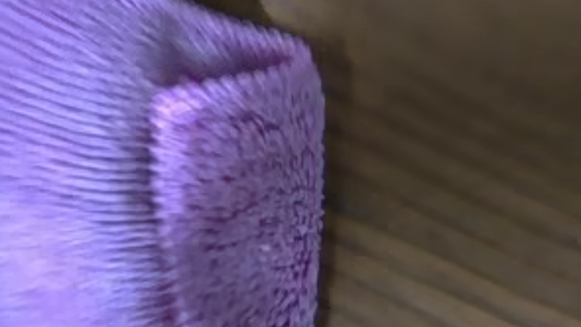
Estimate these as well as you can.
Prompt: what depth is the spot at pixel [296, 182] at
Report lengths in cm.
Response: around 13.2 cm

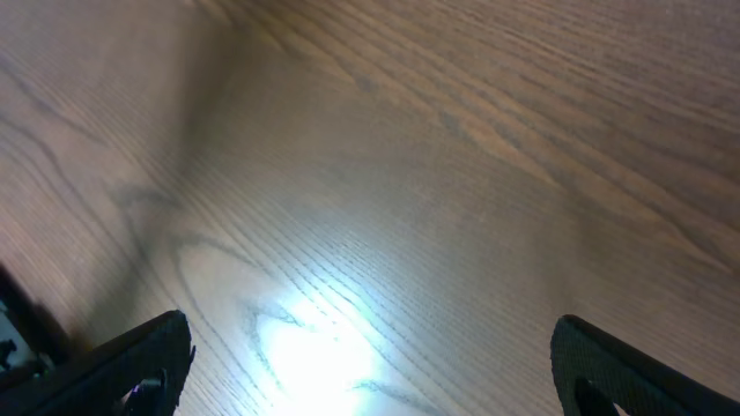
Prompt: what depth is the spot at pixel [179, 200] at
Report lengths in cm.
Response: around 37.1 cm

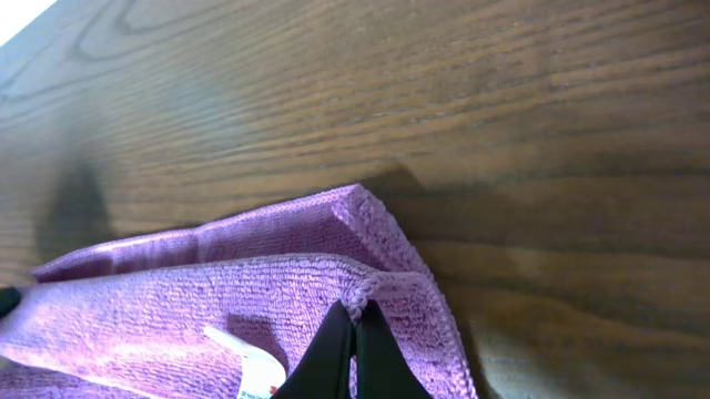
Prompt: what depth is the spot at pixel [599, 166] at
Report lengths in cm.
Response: around 11.7 cm

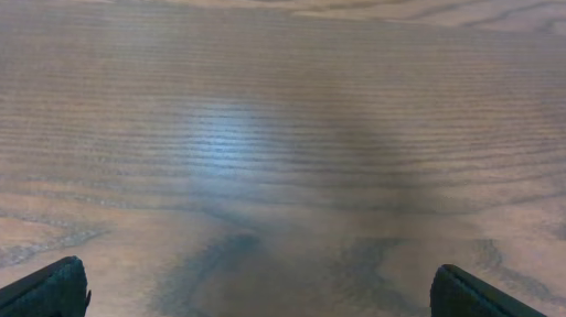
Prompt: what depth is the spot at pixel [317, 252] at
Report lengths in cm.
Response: around 19.0 cm

